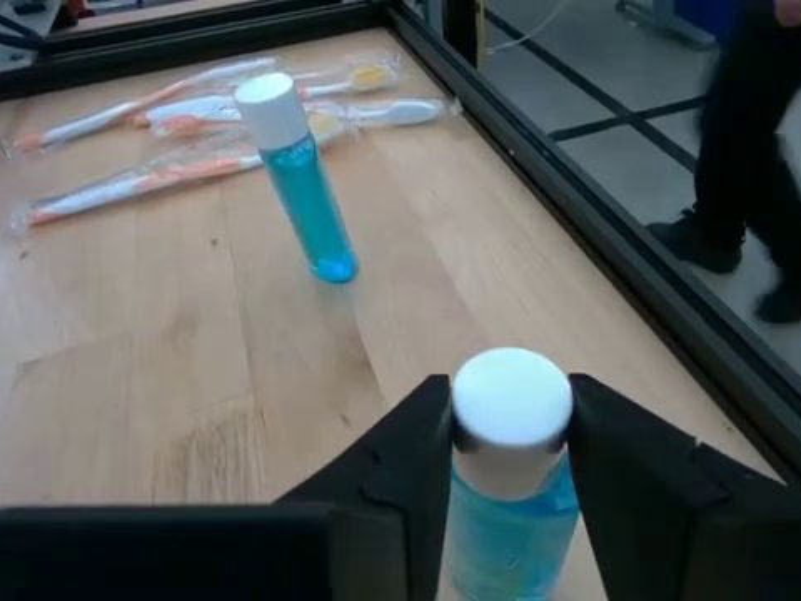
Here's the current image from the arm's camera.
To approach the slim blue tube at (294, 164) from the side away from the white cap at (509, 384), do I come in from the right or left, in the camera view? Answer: Left.
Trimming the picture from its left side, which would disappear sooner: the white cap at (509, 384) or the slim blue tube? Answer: The slim blue tube.
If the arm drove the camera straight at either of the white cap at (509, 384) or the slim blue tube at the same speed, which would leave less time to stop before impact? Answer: The white cap.
